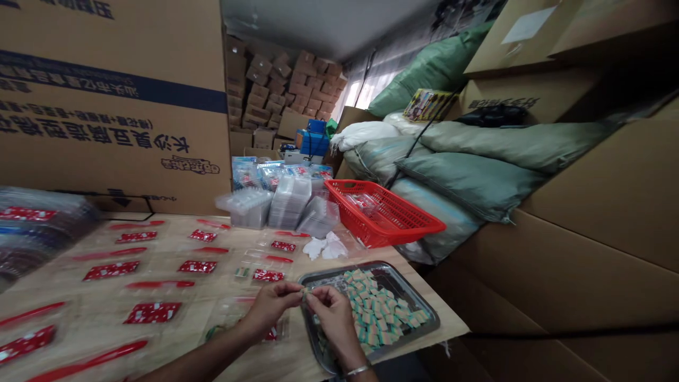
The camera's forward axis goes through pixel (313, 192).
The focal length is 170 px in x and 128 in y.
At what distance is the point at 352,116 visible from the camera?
1.311m

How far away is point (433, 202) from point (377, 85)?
10.038 feet

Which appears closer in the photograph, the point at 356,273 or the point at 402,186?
the point at 356,273

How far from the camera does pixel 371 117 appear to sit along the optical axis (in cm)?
127.3

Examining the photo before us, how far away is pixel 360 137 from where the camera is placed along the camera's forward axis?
44.64 inches

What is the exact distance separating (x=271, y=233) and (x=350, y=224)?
0.298m

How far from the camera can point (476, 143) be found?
66.5cm

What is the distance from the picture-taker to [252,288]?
0.398 m

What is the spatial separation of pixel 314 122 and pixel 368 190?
4.188 feet

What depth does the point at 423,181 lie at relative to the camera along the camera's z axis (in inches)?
30.86

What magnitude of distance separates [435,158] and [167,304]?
1007 mm

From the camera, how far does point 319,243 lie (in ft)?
1.830

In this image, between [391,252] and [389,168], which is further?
[389,168]

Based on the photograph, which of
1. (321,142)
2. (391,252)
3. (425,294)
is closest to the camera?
(425,294)

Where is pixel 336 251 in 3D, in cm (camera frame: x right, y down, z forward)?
(7.4, 25.0, 53.5)

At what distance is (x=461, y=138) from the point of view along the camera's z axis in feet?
2.387

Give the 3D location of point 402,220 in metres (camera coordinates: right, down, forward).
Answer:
(0.399, 0.167, 0.749)

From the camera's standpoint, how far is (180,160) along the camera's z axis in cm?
45.3

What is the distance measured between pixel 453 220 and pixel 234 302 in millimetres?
775

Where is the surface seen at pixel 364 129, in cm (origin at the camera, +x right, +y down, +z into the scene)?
(35.2, -56.8, 114.6)

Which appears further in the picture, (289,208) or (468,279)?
(468,279)

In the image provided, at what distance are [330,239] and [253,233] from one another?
263 mm

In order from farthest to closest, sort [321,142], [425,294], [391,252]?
[321,142] → [391,252] → [425,294]
